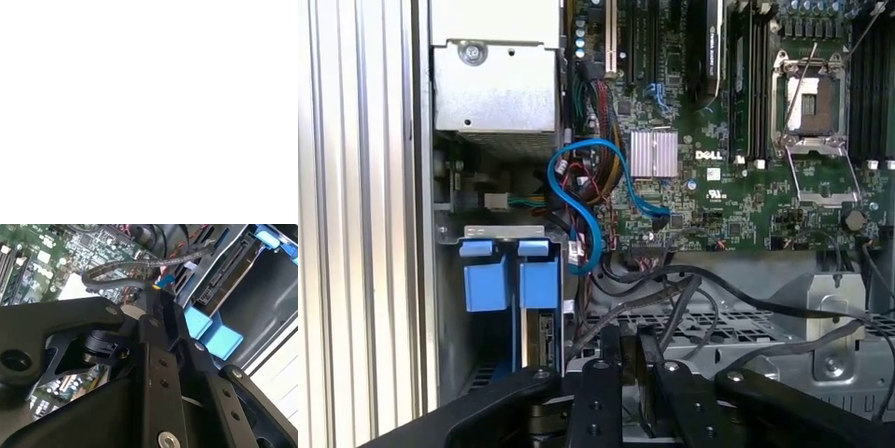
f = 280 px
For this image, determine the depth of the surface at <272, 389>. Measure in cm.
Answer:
I'd estimate 43.2 centimeters.
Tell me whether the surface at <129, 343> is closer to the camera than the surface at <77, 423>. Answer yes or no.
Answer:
no
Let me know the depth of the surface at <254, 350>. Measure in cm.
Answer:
I'd say 22.3 centimeters.
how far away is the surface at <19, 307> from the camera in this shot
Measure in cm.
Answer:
8.7 centimeters, roughly.
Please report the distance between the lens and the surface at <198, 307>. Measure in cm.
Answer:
Roughly 21.3 centimeters.
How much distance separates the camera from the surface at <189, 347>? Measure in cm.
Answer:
12.4 centimeters, roughly.
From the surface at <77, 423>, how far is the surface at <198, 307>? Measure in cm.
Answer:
Straight line: 16.0 centimeters.
